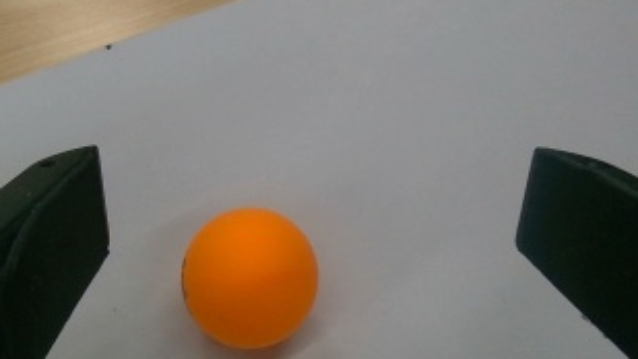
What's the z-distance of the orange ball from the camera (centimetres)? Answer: 12.1 centimetres
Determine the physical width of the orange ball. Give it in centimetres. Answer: 3.8 centimetres
